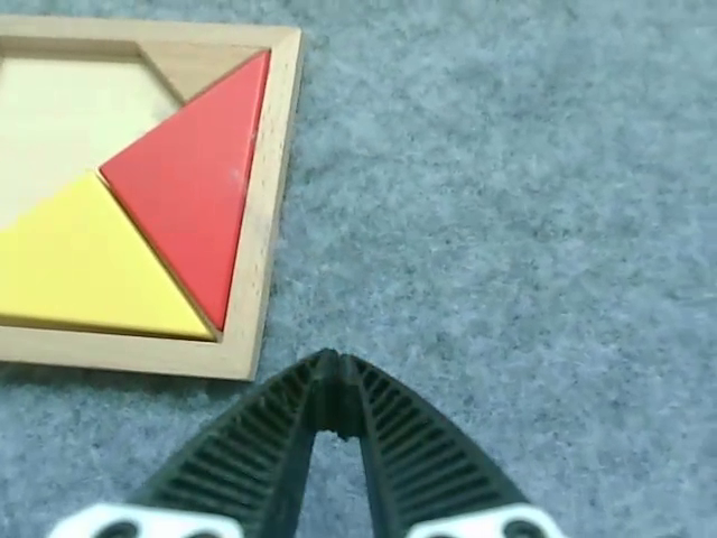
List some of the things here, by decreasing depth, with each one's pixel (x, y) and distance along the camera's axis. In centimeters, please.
wooden puzzle tray: [143, 163], 15.9 cm
red triangle block: [184, 183], 15.6 cm
yellow triangle block: [76, 260], 15.0 cm

